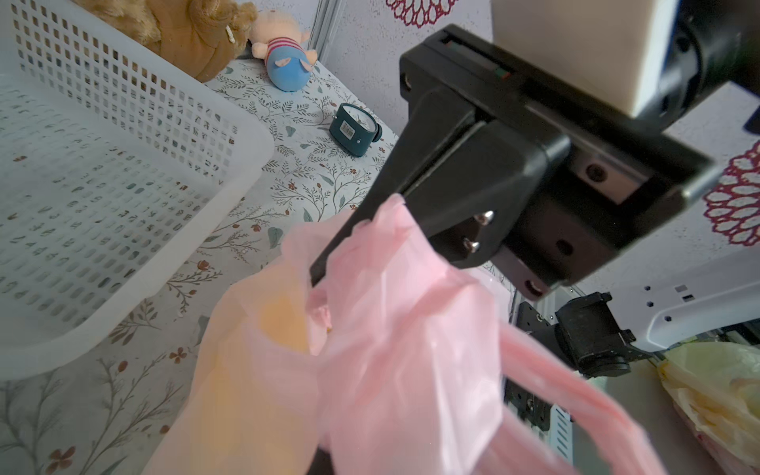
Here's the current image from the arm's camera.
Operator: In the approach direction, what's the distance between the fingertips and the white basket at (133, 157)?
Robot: 26.1 cm
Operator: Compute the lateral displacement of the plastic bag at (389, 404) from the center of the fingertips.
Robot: Right 0.6 cm
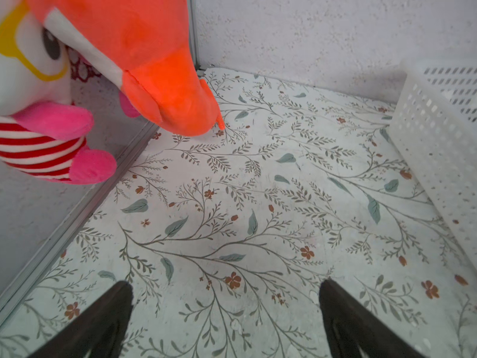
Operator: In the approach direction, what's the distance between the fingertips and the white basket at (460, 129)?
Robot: 14.1 cm
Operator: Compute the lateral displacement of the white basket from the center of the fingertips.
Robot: Right 23.6 cm
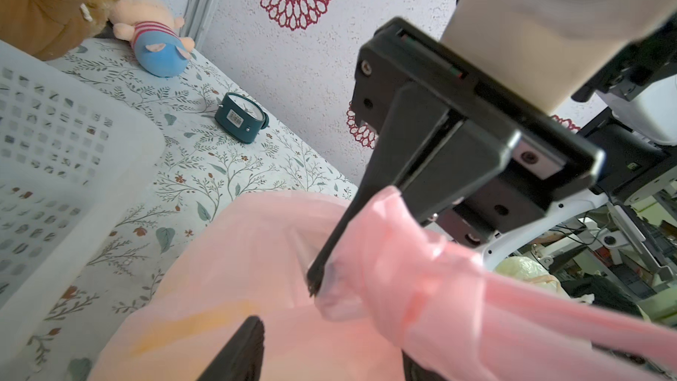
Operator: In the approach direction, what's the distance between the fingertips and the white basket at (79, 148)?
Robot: 16.4 cm
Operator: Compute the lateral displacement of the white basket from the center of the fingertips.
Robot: Left 24.6 cm
